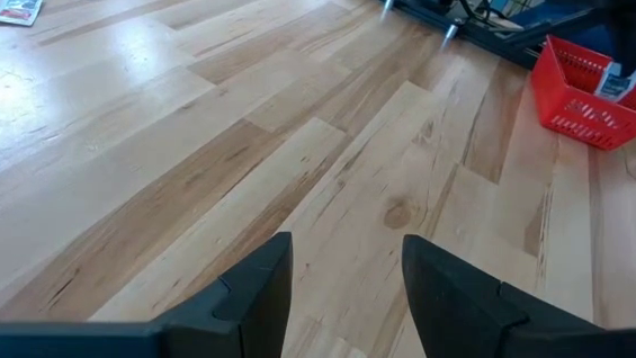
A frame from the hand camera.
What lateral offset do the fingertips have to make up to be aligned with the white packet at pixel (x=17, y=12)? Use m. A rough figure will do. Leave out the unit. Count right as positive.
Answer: -0.29
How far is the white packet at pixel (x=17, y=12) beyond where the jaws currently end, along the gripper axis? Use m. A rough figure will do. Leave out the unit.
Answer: 0.27
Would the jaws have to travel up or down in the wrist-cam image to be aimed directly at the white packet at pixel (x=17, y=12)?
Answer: up
